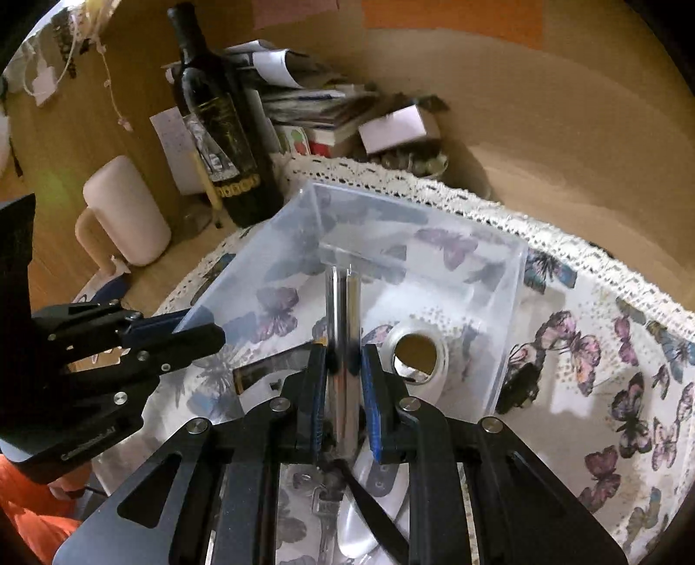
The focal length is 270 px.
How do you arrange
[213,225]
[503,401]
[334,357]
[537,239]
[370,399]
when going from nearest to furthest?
[370,399] → [334,357] → [503,401] → [537,239] → [213,225]

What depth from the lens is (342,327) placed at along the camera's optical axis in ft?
0.39

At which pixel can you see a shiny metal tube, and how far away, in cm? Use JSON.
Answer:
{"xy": [342, 313], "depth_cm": 12.0}

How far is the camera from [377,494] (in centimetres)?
11.2

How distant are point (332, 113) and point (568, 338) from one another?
0.976 feet

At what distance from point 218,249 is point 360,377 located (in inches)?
9.86

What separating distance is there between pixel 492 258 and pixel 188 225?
389 millimetres

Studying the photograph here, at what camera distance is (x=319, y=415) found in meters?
0.07

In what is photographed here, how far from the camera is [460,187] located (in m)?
0.31

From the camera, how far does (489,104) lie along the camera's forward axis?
0.21 metres

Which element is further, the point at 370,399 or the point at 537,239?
the point at 537,239

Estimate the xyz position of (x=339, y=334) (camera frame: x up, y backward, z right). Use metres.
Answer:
(-0.021, -0.120, -0.001)

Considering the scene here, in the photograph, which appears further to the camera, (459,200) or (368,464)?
(459,200)

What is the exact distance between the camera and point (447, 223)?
0.15 metres

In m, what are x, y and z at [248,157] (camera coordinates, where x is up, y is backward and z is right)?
(0.139, -0.248, -0.098)

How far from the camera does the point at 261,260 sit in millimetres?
177

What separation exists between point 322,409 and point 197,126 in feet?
0.89

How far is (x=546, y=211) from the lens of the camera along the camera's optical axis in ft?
0.83
